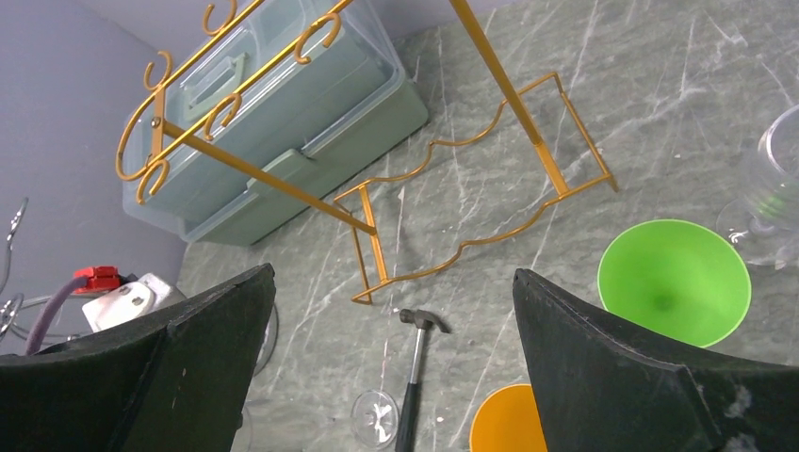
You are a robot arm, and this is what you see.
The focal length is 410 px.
Sorting the image centre and the rack located at [184, 137] by x ascending, which comes first, the object or the centre?
Answer: the object
If the camera swivels sideways, in which direction, left or right, does the green cup located at [673, 278] get centred before it is lost?
Answer: right
